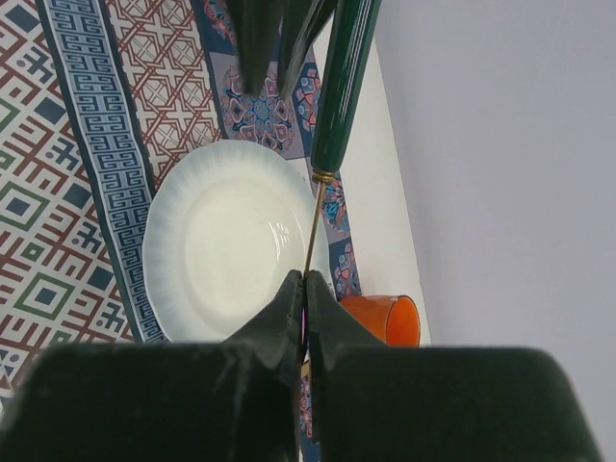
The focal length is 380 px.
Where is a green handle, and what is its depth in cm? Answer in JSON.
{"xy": [356, 14], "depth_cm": 10.9}
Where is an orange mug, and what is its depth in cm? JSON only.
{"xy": [377, 320], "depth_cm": 42.6}
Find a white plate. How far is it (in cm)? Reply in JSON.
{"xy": [229, 218], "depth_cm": 35.7}
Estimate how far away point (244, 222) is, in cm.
37.1
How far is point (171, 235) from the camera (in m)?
0.28
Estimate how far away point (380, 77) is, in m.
0.65
